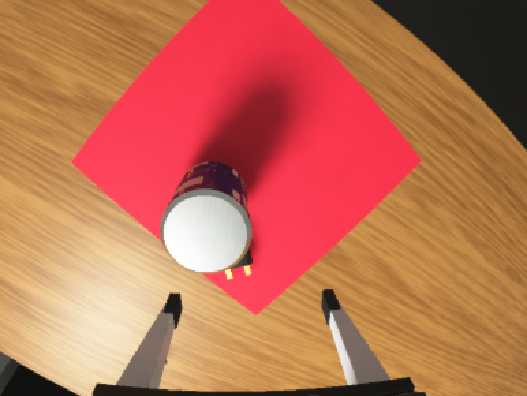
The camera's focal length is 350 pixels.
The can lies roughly 12.3 centimetres from the fingertips.
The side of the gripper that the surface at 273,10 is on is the right.
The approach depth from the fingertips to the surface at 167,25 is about 22.4 centimetres.
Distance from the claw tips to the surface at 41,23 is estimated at 36.6 centimetres.
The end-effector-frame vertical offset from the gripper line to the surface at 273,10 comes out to 17.9 centimetres up.
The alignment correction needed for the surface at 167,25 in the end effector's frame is 8.3 centimetres to the left and 16.5 centimetres up.
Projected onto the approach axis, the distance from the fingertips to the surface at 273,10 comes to 22.8 centimetres.
